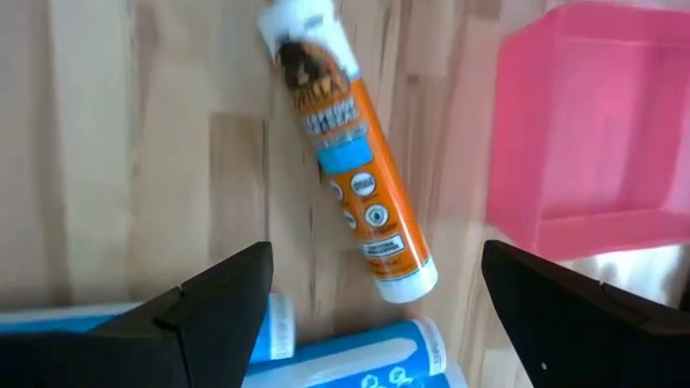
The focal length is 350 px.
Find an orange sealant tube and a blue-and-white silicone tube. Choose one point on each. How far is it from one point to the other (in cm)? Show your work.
Orange sealant tube: pixel (300, 26), depth ~ 20.4 cm
Blue-and-white silicone tube: pixel (391, 356), depth ~ 26.2 cm
Difference in the image plane ~ 23.0 cm
Depth difference = 26.2 - 20.4 = 5.8 cm
Distance = sqrt(difference in the image plane**2 + depth difference**2) = sqrt(23.0**2 + 5.8**2) = 23.7 cm
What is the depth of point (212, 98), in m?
0.23
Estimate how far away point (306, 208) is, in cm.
27.1
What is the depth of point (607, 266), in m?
0.38
